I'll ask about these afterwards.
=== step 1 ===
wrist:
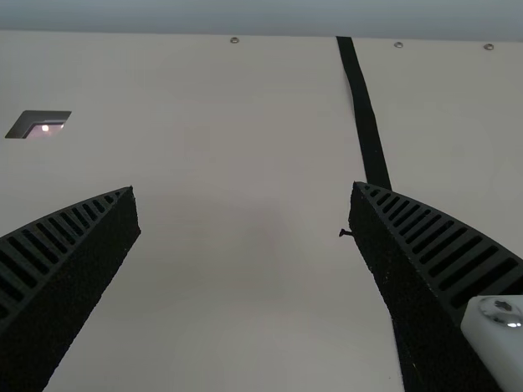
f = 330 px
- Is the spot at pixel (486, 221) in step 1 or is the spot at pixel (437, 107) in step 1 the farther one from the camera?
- the spot at pixel (437, 107) in step 1
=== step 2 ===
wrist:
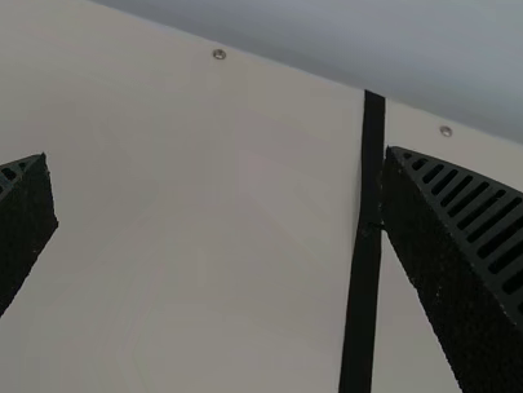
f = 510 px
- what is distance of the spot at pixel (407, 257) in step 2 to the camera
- 4.3 in
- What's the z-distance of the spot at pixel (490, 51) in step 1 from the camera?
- 19.5 in
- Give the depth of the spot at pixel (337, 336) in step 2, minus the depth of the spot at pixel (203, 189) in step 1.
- 2.0 in
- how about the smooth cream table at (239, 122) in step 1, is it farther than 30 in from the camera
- no
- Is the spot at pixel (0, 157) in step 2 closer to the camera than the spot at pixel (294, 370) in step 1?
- no
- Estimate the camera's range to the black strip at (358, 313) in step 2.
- 16.0 in
